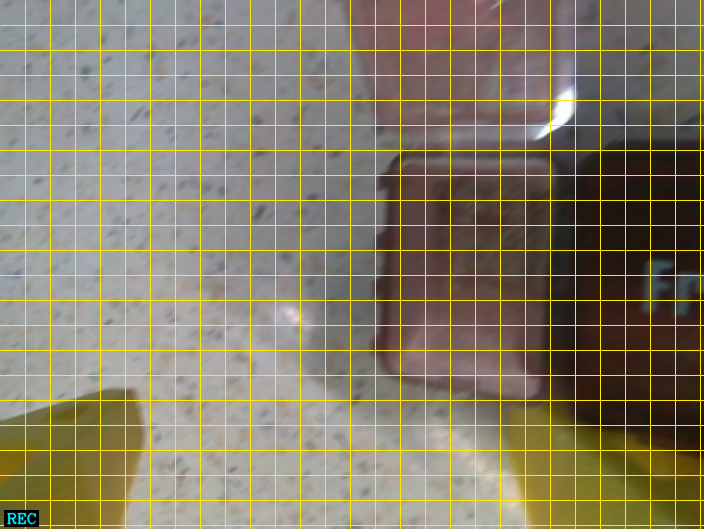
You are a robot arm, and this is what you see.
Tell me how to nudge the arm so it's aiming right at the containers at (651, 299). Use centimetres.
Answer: 4.6 centimetres to the right; 3.2 centimetres up
